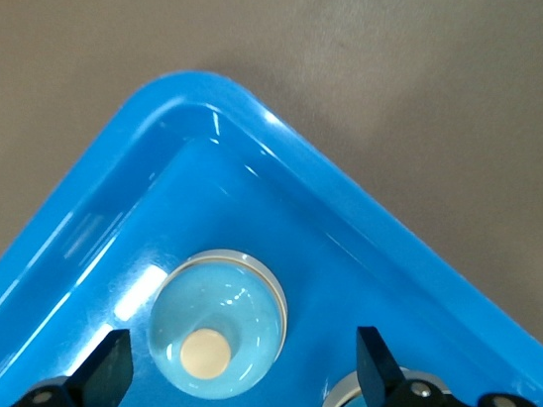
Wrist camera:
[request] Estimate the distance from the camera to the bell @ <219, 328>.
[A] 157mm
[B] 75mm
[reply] [A] 157mm
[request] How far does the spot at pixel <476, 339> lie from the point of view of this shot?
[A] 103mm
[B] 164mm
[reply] [B] 164mm
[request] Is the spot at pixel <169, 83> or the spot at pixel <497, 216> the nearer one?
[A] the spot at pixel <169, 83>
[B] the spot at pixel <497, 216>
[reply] [A] the spot at pixel <169, 83>
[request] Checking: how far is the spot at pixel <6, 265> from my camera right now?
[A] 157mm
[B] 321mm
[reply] [A] 157mm
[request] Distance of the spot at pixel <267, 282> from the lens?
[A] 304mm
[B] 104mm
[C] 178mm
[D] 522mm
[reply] [C] 178mm
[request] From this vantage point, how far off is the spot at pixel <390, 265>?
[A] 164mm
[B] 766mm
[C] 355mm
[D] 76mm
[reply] [A] 164mm
